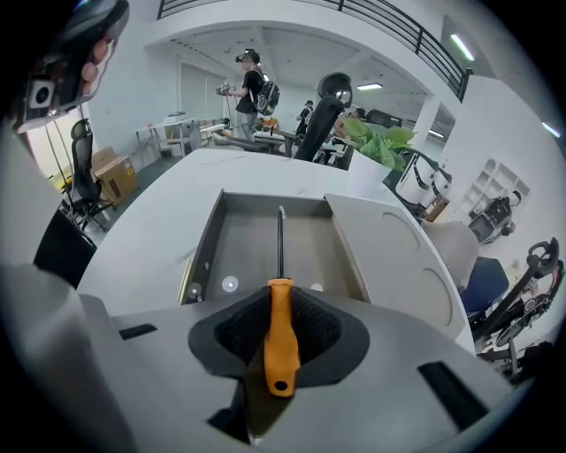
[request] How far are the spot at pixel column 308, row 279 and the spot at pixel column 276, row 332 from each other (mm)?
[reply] roughly 77 millimetres
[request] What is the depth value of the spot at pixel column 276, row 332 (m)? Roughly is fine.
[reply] roughly 0.09 metres
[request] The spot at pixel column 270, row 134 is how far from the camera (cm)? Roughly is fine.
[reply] roughly 204 centimetres
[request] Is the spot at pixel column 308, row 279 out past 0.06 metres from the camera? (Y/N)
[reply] Y
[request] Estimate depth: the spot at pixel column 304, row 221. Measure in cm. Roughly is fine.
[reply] roughly 22 centimetres
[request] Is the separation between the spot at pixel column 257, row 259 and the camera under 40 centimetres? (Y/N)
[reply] Y
